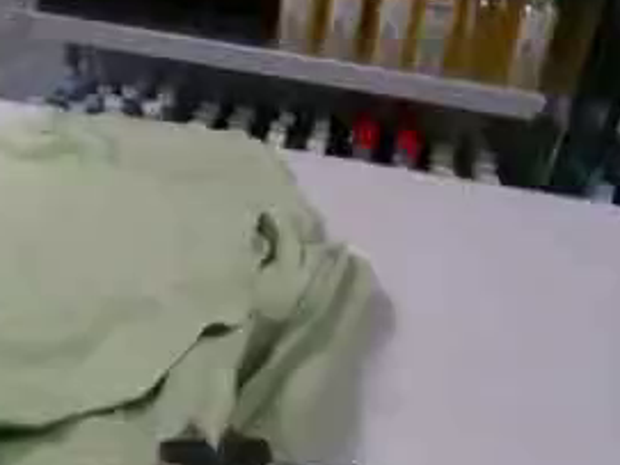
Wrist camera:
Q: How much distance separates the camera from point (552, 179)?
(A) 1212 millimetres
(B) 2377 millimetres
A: (A)
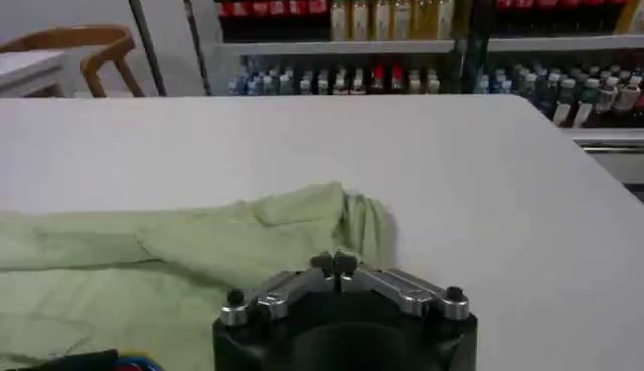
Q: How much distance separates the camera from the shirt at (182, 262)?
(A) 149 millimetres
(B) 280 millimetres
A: (B)
